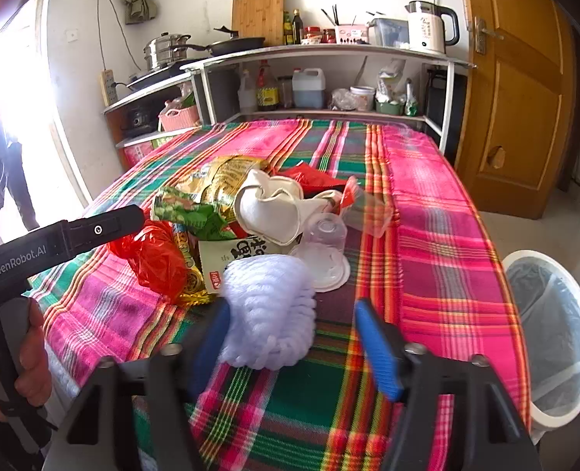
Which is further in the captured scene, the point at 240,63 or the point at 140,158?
the point at 140,158

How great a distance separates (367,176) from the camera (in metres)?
0.273

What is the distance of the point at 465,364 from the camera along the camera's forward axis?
0.197 ft

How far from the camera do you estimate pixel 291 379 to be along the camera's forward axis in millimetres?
115

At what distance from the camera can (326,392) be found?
0.349 ft

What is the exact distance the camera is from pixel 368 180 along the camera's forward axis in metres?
0.266

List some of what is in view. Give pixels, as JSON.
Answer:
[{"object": "clear plastic cup", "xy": [325, 234]}, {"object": "kettle", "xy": [428, 25]}, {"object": "white bin", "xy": [524, 257]}, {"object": "white foam net", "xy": [269, 311]}, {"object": "wooden door", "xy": [517, 99]}]

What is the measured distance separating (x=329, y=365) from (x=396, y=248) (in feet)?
0.360

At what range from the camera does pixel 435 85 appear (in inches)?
34.26

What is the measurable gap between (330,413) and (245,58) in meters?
1.118

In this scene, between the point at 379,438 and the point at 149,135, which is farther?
the point at 149,135

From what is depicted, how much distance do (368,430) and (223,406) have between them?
0.079 metres

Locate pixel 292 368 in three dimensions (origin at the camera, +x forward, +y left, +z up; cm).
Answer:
(12.0, -0.1, -7.5)

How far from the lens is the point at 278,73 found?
3.498 ft

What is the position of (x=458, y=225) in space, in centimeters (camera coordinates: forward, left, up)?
(19.2, -16.6, 1.1)

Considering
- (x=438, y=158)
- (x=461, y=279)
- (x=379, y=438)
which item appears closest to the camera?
(x=379, y=438)

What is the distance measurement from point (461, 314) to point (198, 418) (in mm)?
180

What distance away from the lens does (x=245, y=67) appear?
3.308ft
